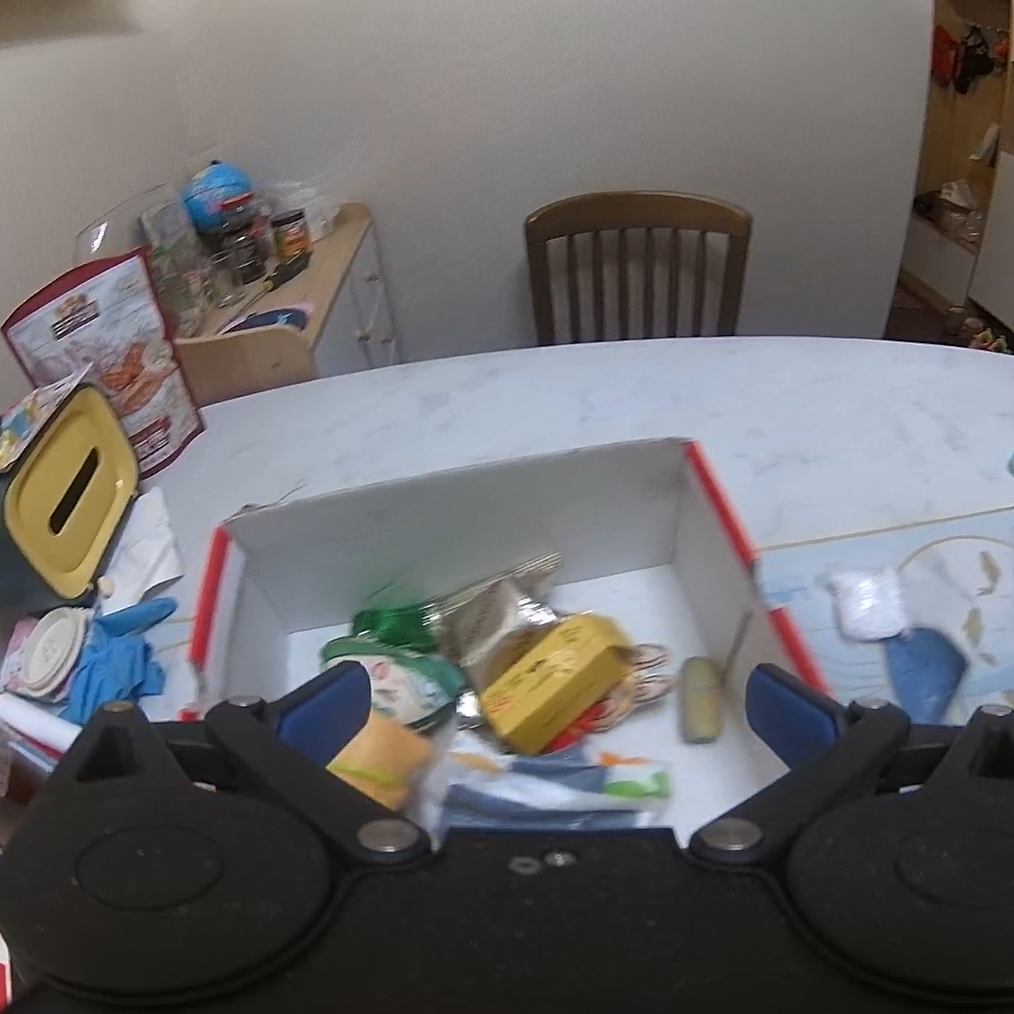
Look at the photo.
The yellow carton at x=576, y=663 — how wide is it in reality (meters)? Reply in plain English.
The real-world width of the yellow carton at x=576, y=663 is close to 0.041m.

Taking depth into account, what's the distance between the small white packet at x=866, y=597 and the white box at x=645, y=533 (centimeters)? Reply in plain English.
The actual distance between the small white packet at x=866, y=597 and the white box at x=645, y=533 is close to 15.5cm.

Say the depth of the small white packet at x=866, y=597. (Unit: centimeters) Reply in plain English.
From the lens, the small white packet at x=866, y=597 is about 34.5cm away.

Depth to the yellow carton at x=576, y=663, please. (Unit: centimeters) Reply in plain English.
The distance between the lens and the yellow carton at x=576, y=663 is 27.9cm.

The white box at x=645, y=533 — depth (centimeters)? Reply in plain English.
Looking through the camera, the white box at x=645, y=533 is about 36.4cm away.

